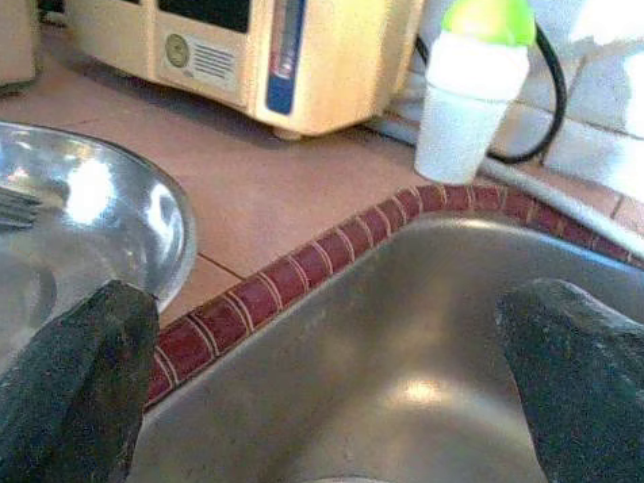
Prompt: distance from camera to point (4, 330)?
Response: 17 centimetres

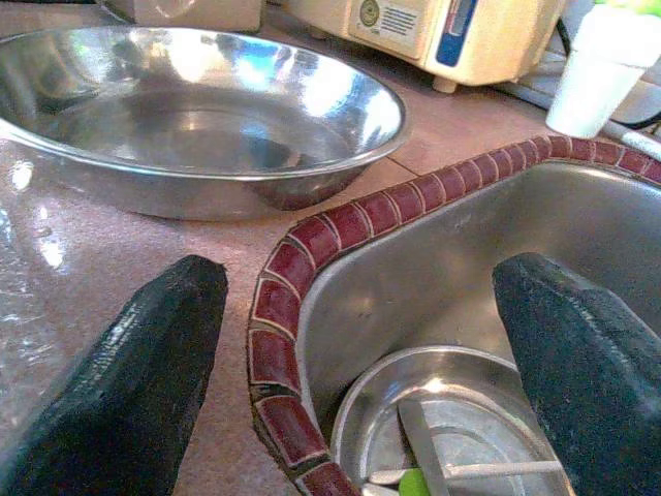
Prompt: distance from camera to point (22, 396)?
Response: 10 centimetres

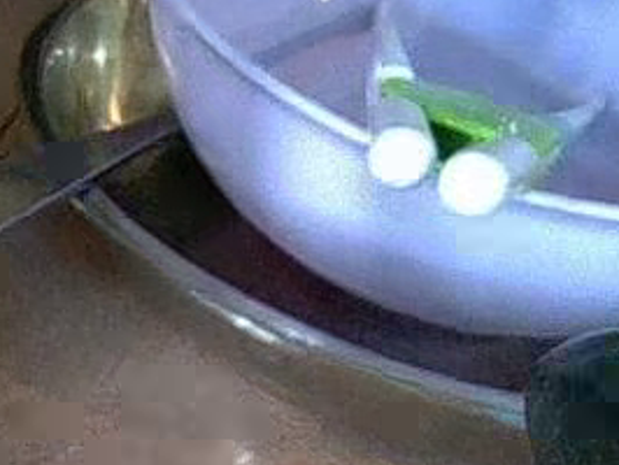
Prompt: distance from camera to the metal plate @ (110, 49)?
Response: 23 centimetres

